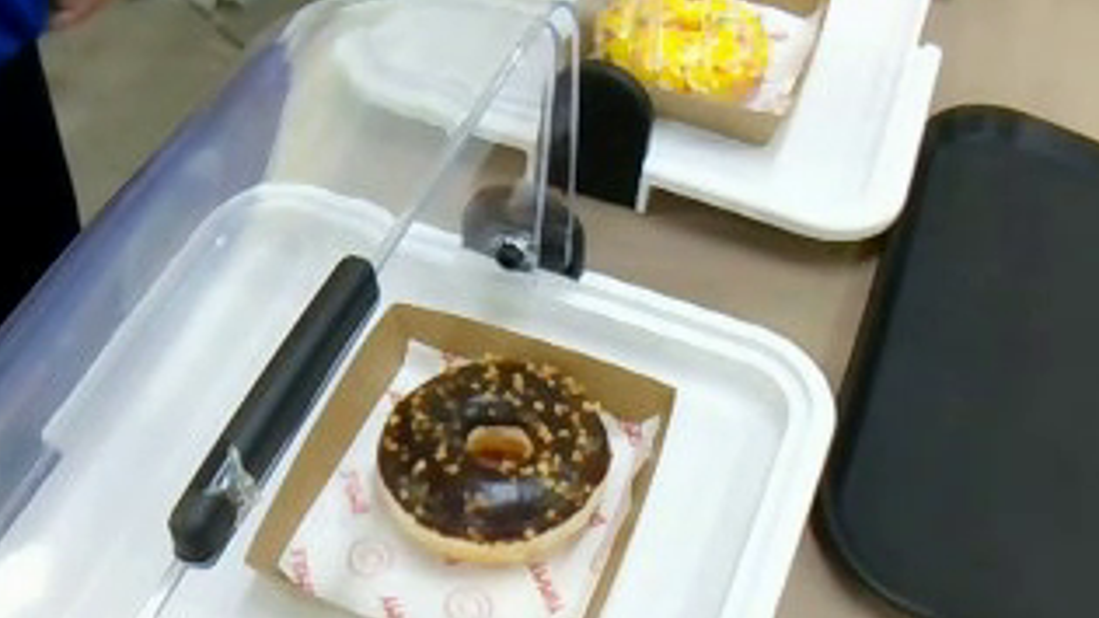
please estimate depth for the black tray seen at <1086, 473>
Use cm. Answer: It's about 53.3cm away.
What is the depth value of the chocolate donut seen at <497, 448>? Use cm. Answer: That's 50.8cm.
What width must the gripper clear to close on the chocolate donut seen at <497, 448>? Use cm. Answer: Just about 9.2cm.
